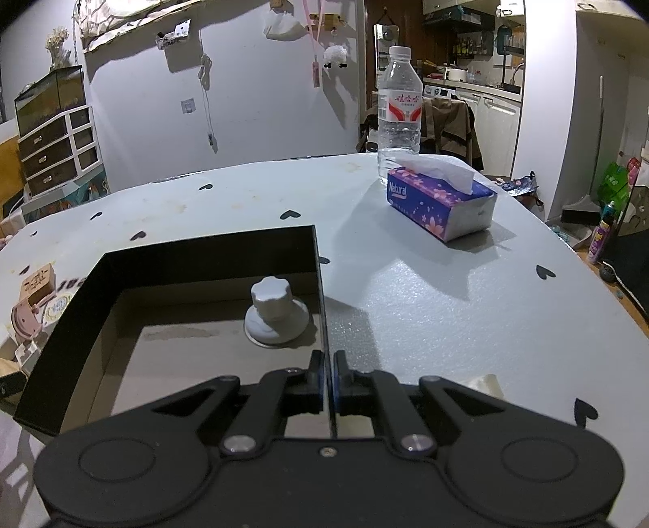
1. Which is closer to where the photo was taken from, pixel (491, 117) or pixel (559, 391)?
Should be pixel (559, 391).
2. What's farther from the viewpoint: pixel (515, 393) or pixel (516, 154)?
Pixel (516, 154) sits farther back.
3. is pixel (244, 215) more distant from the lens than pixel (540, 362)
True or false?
true
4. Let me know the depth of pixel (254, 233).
I'd estimate 22.8cm.
